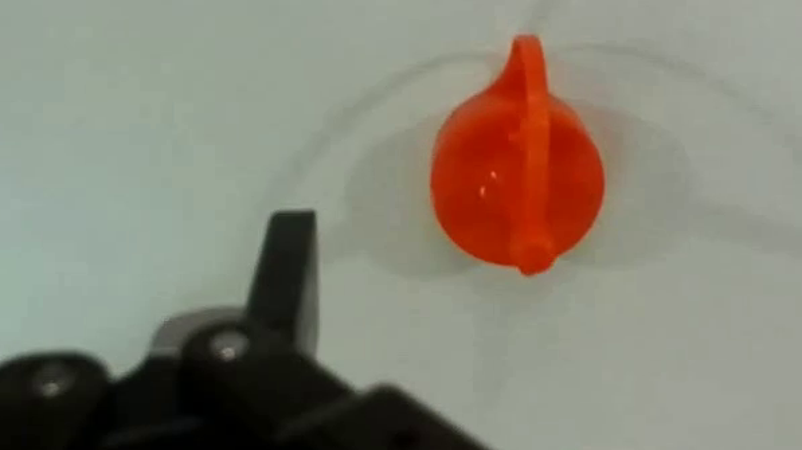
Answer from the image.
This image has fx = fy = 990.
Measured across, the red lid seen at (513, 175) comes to 4 cm.
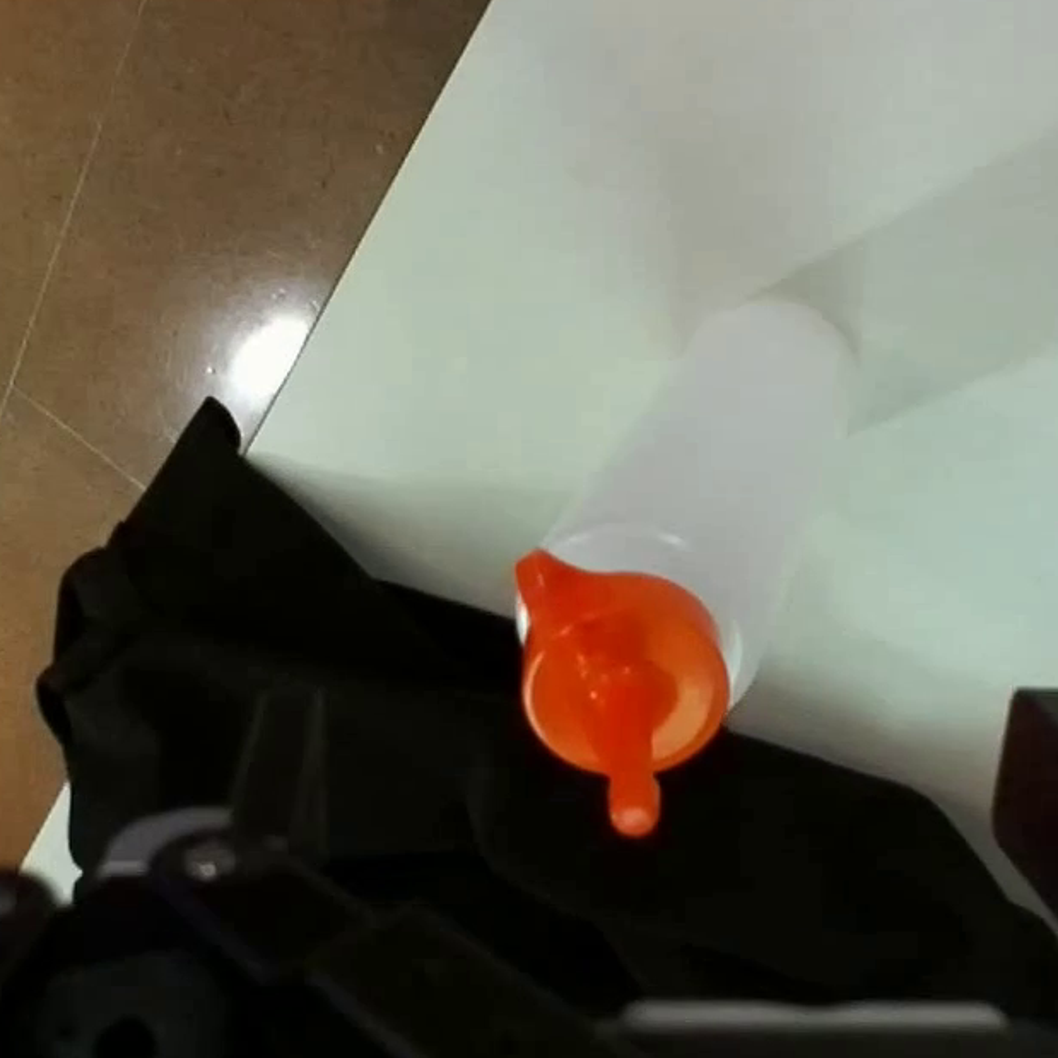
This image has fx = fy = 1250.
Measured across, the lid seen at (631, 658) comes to 4 cm.
